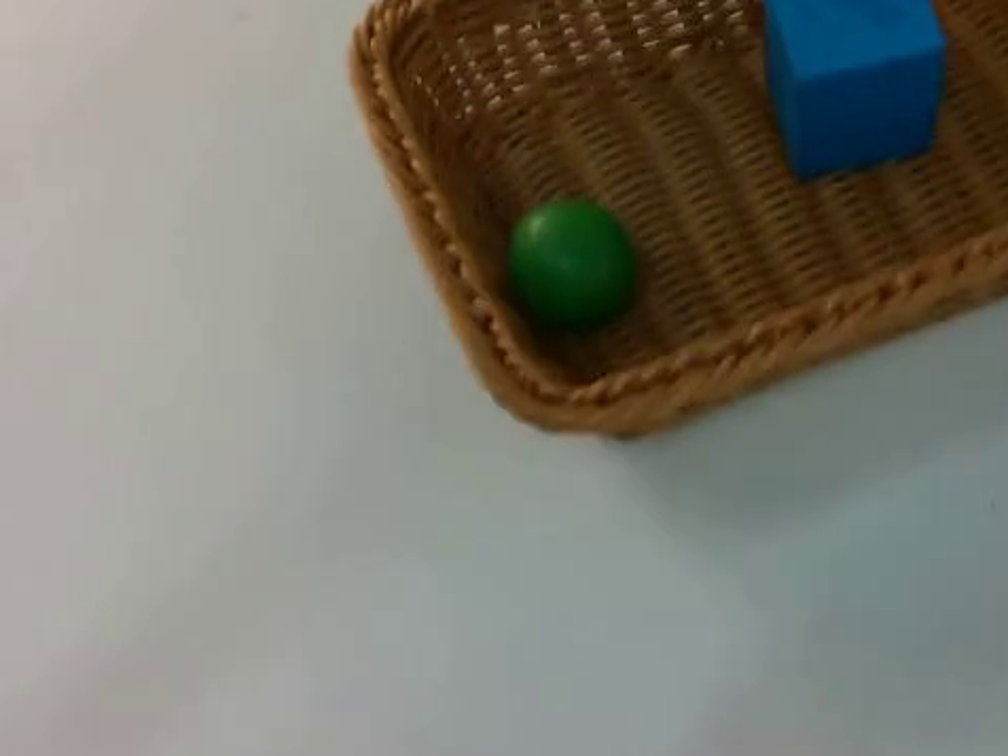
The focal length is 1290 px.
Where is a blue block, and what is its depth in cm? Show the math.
Location: (856, 45)
Edge pixels: (766, 73), (944, 67)
Apparent size = sqrt((944 - 766)^2 + (73 - 67)^2) = 178 px
Real size ≈ 6.4 cm
Depth = focal length * real size / apparent size = 1290 * 6.4 / 178 = 46.4 cm
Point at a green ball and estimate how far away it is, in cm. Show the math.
Location: (574, 261)
Edge pixels: (573, 200), (573, 329)
Apparent size = 329 - 200 = 129 px
Real size ≈ 4.2 cm
Depth = focal length * real size / apparent size = 1290 * 4.2 / 129 = 42.0 cm
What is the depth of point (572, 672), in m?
0.418
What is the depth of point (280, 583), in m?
0.436
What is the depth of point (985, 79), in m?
0.492
